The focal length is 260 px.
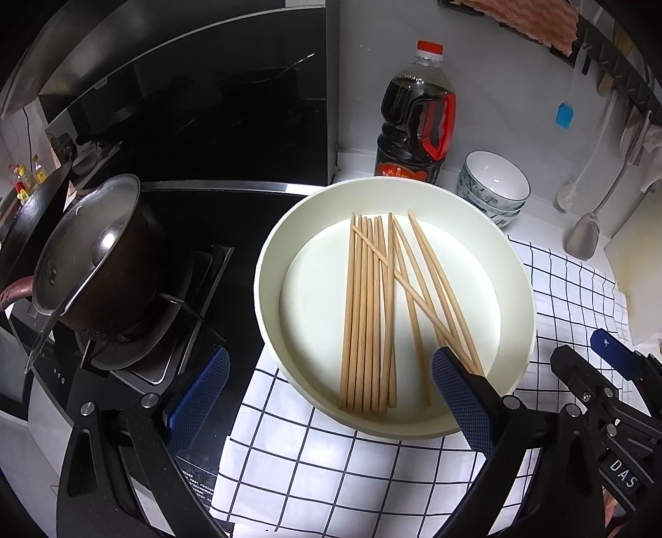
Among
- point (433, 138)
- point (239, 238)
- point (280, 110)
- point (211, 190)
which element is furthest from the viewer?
point (211, 190)

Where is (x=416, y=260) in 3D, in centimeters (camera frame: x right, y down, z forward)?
(10.5, -2.0, 30.0)

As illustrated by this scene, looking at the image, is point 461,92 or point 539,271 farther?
point 539,271

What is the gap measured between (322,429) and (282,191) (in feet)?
1.170

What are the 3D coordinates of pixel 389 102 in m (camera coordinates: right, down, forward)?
(0.072, -0.215, 0.254)

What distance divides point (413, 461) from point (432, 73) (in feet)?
1.429

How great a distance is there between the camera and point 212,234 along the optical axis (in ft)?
1.188

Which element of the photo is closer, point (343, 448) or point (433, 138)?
point (343, 448)

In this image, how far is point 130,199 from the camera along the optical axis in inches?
8.88

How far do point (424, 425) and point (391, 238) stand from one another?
0.715ft

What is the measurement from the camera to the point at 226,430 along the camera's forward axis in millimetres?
214

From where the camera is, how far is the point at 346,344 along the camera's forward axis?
240 mm

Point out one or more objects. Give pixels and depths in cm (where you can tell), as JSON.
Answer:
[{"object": "glossy black stove", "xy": [198, 265]}, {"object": "wide round cream tray", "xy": [265, 290], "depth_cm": 23.4}]

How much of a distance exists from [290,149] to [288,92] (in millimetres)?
94

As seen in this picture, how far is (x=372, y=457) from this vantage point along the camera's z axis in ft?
0.664

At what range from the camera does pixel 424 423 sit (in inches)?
7.50

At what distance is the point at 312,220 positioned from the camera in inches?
11.85

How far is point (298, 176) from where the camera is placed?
15.35 inches
